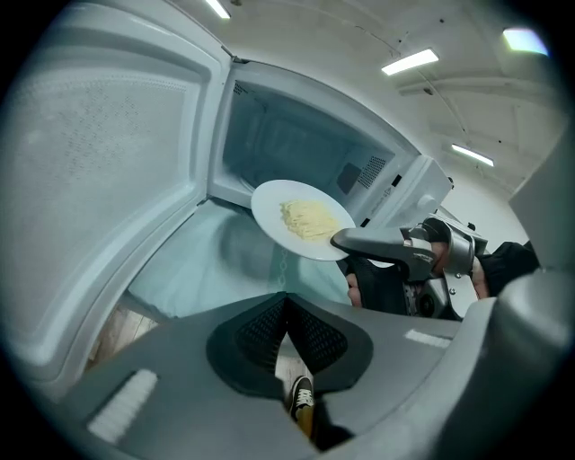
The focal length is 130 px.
[request] Does the camera see point (384, 247) from a shorter distance than the white boxy microwave oven at pixel (287, 145)? (Y/N)
[reply] Y.
[request] Can you measure point (295, 192) to the white boxy microwave oven at pixel (287, 145)? Measure in cm. No need to be exact. Spell it out.
[reply] Twenty-nine centimetres.
[request] How far apart are point (214, 122) and point (226, 136) in real space, point to point? Measure in cm. No need to be exact. Spell it out.
[reply] Five centimetres.
[request] What's the distance to point (295, 192) from the camera position? Measure in cm. No need to be exact. Spell it out.
[reply] Twenty centimetres.
